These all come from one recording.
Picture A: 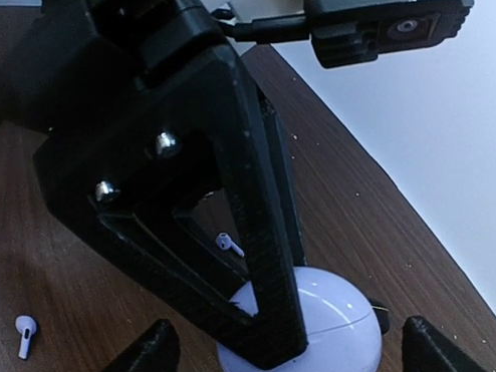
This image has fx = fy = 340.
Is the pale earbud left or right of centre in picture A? left
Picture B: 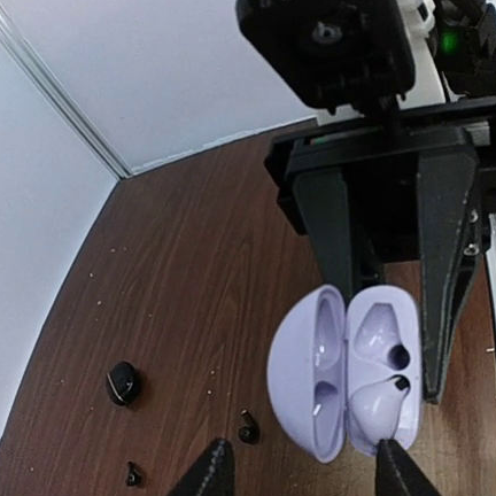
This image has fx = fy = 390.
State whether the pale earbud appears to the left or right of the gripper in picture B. right
